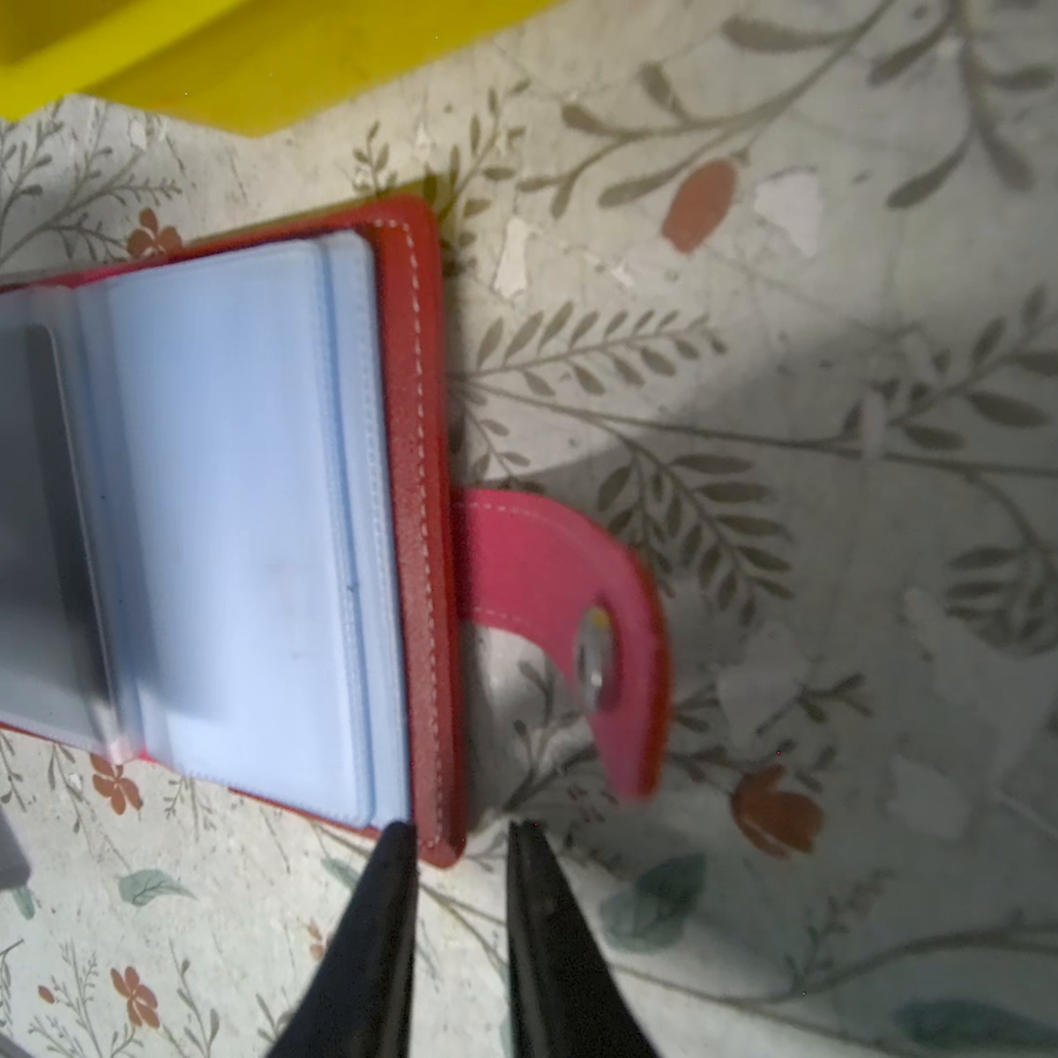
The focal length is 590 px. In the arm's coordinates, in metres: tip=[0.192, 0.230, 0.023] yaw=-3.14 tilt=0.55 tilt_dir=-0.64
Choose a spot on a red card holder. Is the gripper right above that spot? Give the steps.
Red card holder: at (396, 222)
Where the gripper would land: (483, 816)
Error right in the image: about -0.011 m
Error up in the image: about 0.091 m
Image right, in the arm's axes = (cos(yaw), sin(yaw)) = (cos(-3.14), sin(-3.14)) = (-1.000, -0.002)
Image up, in the arm's axes = (-sin(yaw), cos(yaw)) = (0.002, -1.000)
Move = error right * image right + error up * image up = -0.011 * (-1.000, -0.002) + 0.091 * (0.002, -1.000) = (0.011, -0.091) m
Target = tip + move = (0.192, 0.230) + (0.011, -0.091) = (0.203, 0.139) m
Distance to move = sqrt(0.011^2 + (-0.091)^2) = 0.092 m
Lined up (within 0.02 m)? 0.092 >= 0.02, so no
